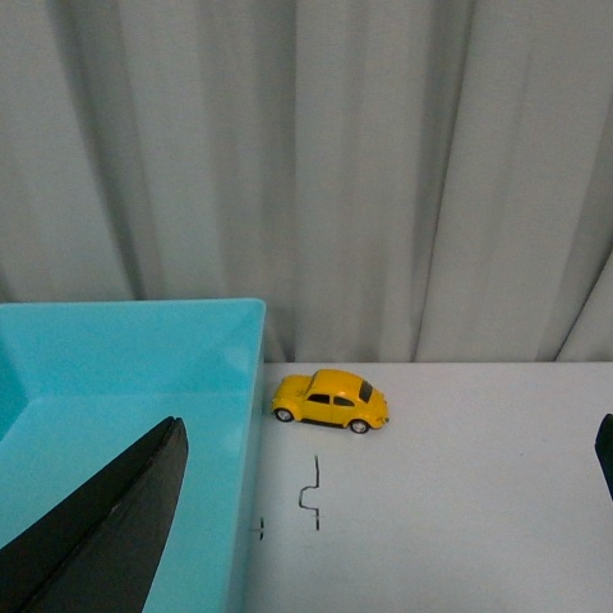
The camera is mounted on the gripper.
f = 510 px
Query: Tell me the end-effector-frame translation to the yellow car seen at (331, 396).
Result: 1.4 cm to the left / 21.4 cm down / 27.0 cm forward
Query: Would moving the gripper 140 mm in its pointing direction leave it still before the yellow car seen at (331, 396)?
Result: yes
